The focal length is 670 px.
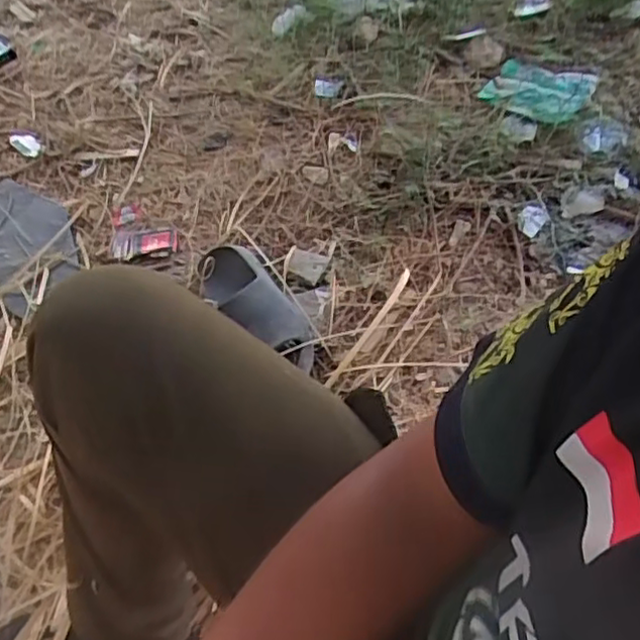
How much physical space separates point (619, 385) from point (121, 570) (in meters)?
0.498

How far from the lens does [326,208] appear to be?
1.041 m

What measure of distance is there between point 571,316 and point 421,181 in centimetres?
75.5

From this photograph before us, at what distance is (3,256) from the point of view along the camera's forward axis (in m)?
1.047

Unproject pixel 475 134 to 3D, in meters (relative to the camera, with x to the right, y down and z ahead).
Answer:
(0.245, -0.290, 1.046)

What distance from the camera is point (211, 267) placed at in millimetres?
961

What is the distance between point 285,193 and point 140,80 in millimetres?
387

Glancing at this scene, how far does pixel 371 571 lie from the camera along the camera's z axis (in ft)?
1.192

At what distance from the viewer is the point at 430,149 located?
1.030 metres

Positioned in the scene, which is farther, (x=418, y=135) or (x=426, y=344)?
(x=418, y=135)

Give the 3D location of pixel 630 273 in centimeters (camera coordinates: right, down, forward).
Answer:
(11.9, -1.8, 25.6)

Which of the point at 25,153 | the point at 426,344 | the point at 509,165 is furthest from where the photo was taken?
the point at 25,153

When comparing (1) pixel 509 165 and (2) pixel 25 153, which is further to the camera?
(2) pixel 25 153

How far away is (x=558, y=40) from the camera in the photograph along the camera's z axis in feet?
3.834

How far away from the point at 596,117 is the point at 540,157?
12.6 centimetres

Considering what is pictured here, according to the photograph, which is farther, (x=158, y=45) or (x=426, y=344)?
(x=158, y=45)

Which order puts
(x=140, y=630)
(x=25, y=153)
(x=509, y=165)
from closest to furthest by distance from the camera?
(x=140, y=630) → (x=509, y=165) → (x=25, y=153)

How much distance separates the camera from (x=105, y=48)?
1.274 m

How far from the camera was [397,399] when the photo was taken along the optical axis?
862mm

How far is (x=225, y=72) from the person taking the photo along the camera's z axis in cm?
119.3

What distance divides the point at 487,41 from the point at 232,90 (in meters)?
0.450

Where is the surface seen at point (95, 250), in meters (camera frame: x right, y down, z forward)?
(-0.348, -0.107, 1.034)

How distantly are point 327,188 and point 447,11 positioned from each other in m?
0.436
